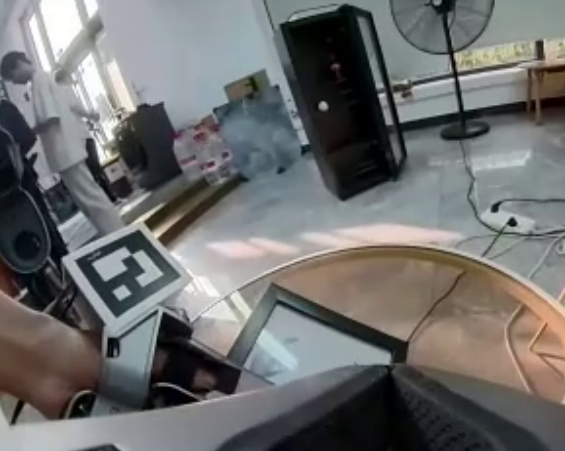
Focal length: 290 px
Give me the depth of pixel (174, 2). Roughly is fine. Approximately 3.2 m
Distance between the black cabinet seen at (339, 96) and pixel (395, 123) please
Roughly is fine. Approximately 0.5 m
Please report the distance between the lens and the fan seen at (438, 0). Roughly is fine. Approximately 1.6 m
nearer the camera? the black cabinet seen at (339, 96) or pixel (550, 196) Pixel (550, 196)
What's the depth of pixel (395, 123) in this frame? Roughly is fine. Approximately 1.9 m
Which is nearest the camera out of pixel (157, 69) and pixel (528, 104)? Pixel (528, 104)
